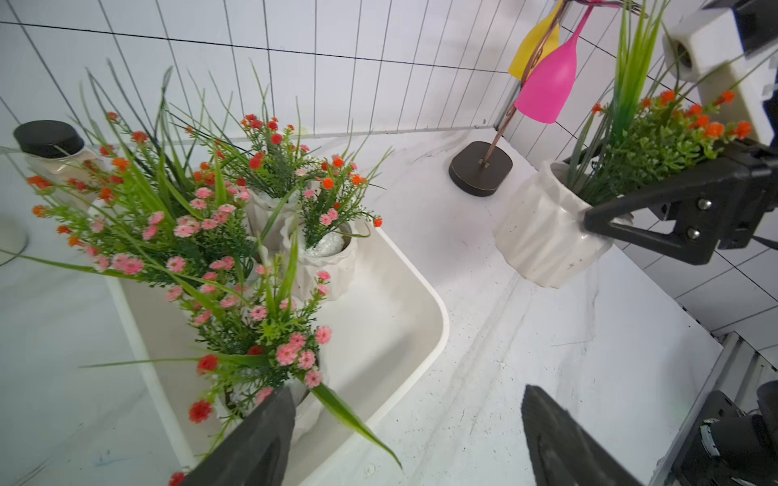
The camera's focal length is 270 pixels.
(1) How far laterally do the gripper fingers have to travel to be aligned with the potted gypsophila near (655, 137), in inches? Just the number. Count left as positive.
Solution: -6.9
(2) Q: how far are the fingertips from the pot near (544, 241), in inches? Just the number.
Solution: 7.6
(3) Would moving the gripper 2.9 in in its pointing direction leave it still before the potted gypsophila near (655, 137)?
Solution: Yes
